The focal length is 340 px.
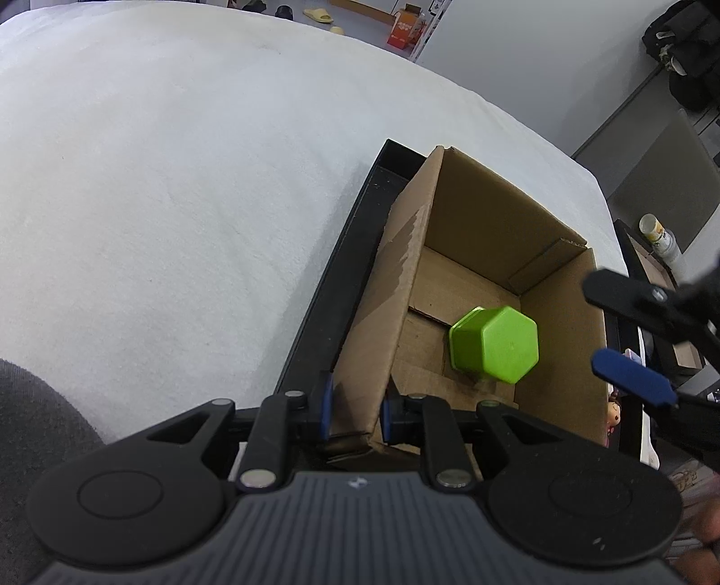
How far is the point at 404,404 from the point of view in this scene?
10.2 cm

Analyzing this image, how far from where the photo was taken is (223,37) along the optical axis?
1.183 ft

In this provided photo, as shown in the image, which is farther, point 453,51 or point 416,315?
point 453,51

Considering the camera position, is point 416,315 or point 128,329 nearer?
point 128,329

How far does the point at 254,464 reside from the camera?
62mm

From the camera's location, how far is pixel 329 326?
217mm

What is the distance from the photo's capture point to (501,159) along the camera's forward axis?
0.426m

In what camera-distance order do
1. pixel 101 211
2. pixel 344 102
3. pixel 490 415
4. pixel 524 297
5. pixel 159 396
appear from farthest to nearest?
1. pixel 344 102
2. pixel 524 297
3. pixel 101 211
4. pixel 159 396
5. pixel 490 415

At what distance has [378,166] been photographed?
307mm

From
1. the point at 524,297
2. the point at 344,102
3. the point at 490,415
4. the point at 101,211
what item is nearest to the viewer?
the point at 490,415

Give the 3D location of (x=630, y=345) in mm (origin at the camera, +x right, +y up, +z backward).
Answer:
(359, -58, -337)

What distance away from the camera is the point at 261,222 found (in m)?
0.236

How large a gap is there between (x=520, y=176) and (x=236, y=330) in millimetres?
430

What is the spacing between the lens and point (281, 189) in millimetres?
257

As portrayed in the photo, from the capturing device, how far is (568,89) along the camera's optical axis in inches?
40.61

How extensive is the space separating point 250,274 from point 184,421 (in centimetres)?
14.7

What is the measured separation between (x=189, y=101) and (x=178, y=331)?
0.256 m

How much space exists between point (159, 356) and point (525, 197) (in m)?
0.258

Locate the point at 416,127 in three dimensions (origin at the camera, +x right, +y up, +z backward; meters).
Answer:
(0.070, 0.219, -0.379)

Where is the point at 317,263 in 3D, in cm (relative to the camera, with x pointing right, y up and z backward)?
(-3.0, 2.7, -23.7)

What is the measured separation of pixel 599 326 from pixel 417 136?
299mm

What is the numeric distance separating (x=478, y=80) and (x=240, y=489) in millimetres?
1602

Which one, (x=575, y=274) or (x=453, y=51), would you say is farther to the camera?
(x=453, y=51)
